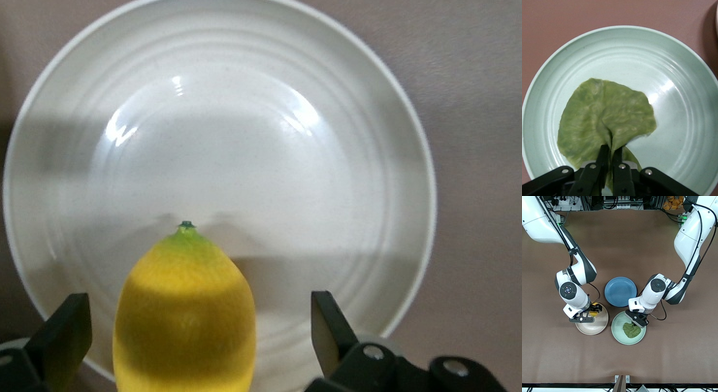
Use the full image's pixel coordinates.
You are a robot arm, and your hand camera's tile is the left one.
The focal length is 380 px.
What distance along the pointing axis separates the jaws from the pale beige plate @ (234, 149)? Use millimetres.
28 mm
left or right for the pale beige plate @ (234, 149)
Right
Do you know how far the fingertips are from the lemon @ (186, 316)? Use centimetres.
2.5 cm
